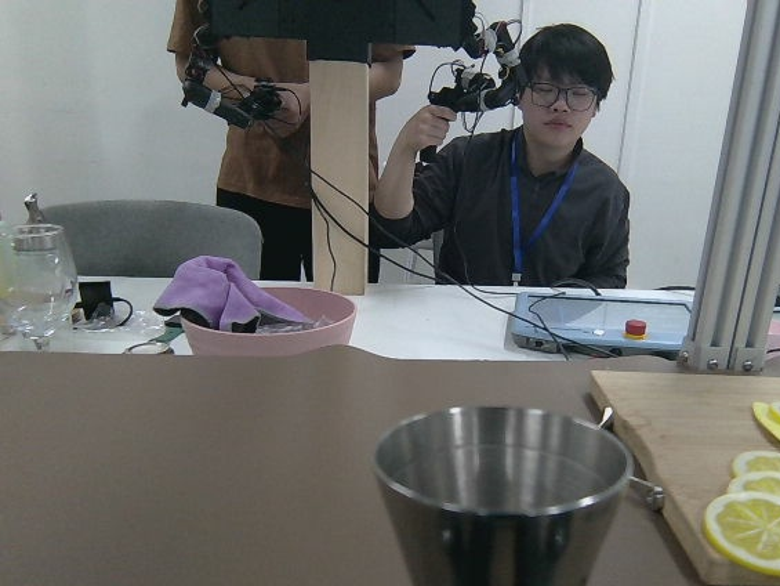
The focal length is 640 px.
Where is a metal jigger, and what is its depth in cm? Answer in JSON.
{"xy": [501, 496], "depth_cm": 13.7}
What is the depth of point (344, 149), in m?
1.10
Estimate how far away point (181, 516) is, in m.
0.35
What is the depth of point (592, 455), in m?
0.13
